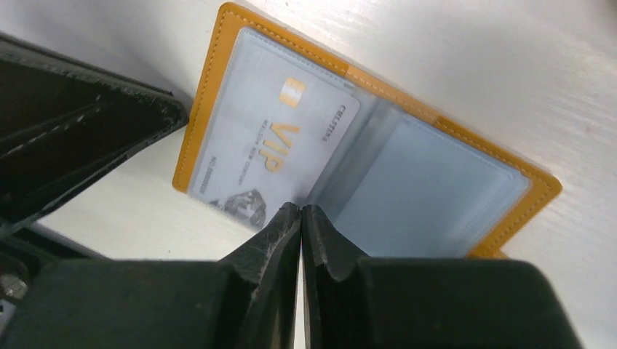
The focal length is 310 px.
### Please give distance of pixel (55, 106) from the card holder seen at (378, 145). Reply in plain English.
~0.126 meters

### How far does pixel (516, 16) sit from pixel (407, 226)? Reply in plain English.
Estimated: 0.096 meters.

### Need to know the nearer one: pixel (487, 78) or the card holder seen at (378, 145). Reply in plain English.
That would be pixel (487, 78).

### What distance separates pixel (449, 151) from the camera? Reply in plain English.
Somewhere near 0.134 meters.

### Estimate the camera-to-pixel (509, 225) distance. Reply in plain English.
Estimated at 0.142 meters.

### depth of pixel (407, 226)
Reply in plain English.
Looks like 0.154 meters.

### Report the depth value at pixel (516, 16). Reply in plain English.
It's roughly 0.109 meters from the lens.

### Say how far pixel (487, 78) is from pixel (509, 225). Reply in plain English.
Approximately 0.069 meters.

